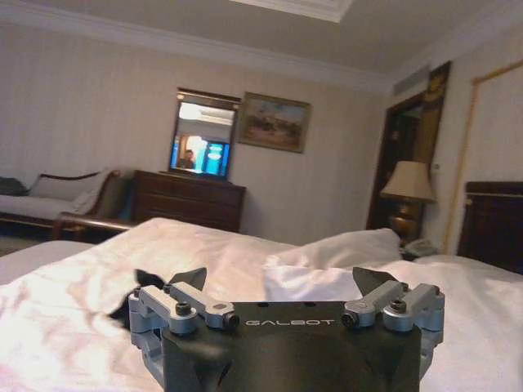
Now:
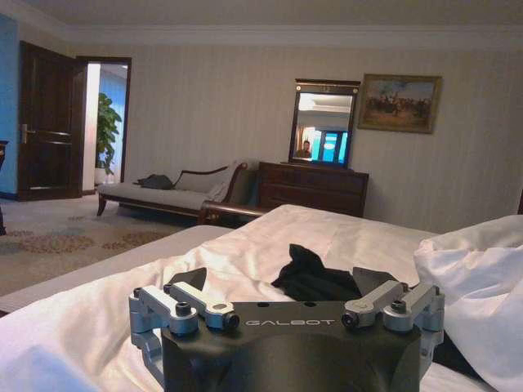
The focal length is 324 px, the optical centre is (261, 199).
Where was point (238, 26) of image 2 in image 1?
[115, 22]
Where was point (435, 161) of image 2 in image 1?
[304, 178]
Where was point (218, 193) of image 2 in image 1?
[84, 203]
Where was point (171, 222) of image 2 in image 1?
[18, 235]
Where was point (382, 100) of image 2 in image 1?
[261, 118]
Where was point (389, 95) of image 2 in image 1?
[267, 115]
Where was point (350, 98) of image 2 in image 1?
[231, 113]
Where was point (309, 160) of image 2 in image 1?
[189, 170]
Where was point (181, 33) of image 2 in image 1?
[44, 15]
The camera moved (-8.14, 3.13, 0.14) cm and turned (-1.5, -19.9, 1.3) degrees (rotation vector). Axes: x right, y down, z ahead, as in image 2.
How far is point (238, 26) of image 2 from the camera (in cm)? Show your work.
In image 1: (115, 22)
Lens distortion: small
Corrected for the turn = (115, 22) rotated by (1.5, 19.9, -1.3) degrees = (232, 29)
Parallax in x = 232 − 238 = -6 px, too small to triangulate
Depth ≈ 390.4 cm
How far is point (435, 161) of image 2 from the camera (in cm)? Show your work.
In image 1: (304, 178)
Lens distortion: small
Corrected for the turn = (304, 178) rotated by (1.5, 19.9, -1.3) degrees = (429, 164)
Parallax in x = 429 − 435 = -6 px, too small to triangulate
Depth ≈ 348.1 cm
